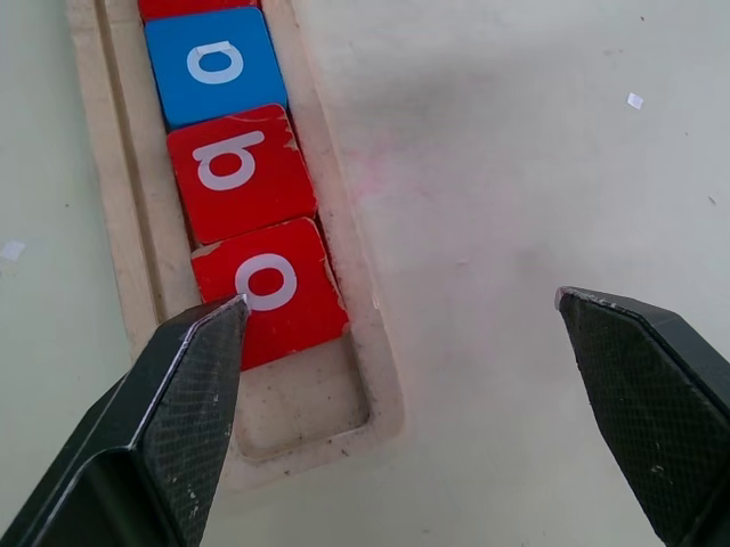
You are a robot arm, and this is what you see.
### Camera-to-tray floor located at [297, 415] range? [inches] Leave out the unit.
4.1

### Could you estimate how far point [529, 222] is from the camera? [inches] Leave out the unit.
4.8

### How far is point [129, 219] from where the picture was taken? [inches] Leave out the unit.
4.3

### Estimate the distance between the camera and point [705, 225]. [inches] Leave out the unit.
5.0

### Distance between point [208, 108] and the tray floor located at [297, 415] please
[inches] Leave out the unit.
3.1

